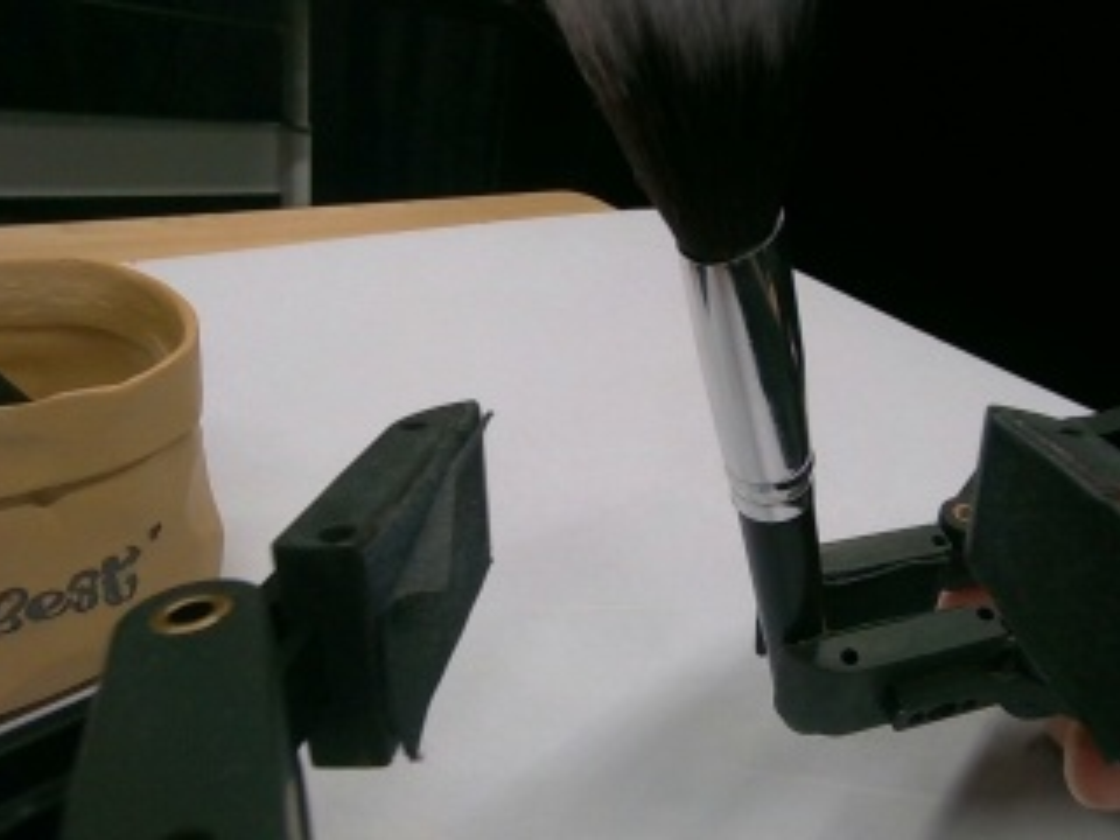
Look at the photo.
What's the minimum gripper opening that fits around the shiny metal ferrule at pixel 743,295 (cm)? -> 1.2 cm
